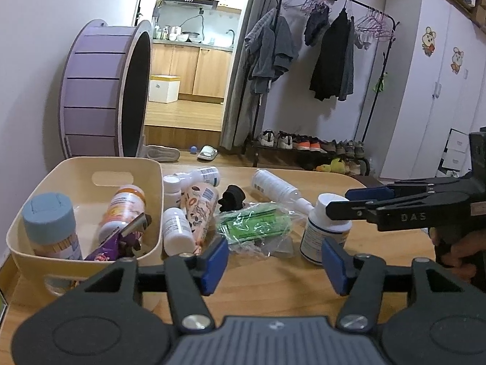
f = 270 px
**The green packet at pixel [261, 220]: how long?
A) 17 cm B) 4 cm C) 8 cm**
C

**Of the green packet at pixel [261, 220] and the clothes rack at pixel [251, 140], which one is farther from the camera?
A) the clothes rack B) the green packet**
A

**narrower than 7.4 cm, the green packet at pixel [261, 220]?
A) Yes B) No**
A

